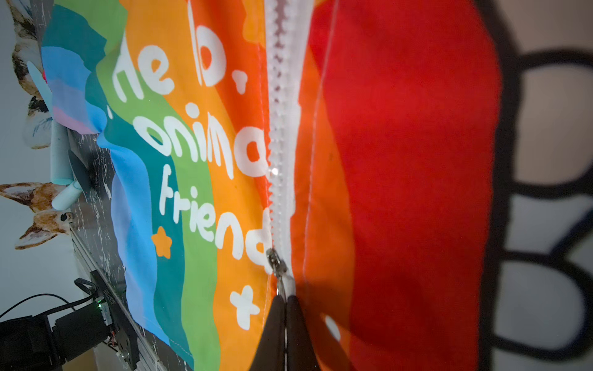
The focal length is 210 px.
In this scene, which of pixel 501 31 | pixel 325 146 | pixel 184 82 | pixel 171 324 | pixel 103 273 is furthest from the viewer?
pixel 103 273

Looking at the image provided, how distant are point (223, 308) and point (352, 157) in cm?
11.5

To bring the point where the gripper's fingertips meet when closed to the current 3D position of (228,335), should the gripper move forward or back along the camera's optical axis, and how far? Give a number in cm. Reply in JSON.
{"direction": "forward", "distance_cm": 3.3}

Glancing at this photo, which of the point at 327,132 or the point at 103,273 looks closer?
the point at 327,132

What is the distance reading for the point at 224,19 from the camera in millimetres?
78

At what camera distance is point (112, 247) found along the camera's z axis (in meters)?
0.305

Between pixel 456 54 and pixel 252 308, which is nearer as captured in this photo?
pixel 456 54

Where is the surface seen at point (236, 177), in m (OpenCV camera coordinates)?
(-0.024, -0.004, 0.095)

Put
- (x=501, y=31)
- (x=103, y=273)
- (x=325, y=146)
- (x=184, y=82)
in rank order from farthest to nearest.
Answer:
(x=103, y=273) → (x=184, y=82) → (x=325, y=146) → (x=501, y=31)

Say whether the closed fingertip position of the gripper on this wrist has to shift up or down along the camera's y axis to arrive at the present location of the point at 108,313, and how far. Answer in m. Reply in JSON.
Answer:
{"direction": "down", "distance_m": 0.141}

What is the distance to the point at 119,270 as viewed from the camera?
0.303 m

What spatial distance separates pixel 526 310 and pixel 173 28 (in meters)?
0.155

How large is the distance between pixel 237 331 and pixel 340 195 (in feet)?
0.337

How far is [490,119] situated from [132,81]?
0.523 feet

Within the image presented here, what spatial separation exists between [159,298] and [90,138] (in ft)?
0.777

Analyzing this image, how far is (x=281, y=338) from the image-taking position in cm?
7.0

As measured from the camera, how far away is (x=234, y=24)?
76mm

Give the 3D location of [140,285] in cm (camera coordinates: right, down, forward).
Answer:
(-13.6, 8.4, 19.2)

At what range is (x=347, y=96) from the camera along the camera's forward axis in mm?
59

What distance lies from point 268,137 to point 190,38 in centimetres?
5.4

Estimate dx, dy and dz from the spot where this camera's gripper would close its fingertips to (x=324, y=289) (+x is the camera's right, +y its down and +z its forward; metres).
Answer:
(0.013, -0.014, -0.015)

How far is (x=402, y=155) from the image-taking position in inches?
2.25

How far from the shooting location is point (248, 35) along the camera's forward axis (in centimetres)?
7.5

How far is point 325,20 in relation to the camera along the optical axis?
5.6cm

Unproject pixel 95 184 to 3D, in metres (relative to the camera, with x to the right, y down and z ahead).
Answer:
(-0.280, -0.005, 0.301)

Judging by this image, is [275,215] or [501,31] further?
[275,215]

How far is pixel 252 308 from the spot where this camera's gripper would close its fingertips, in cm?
2.5
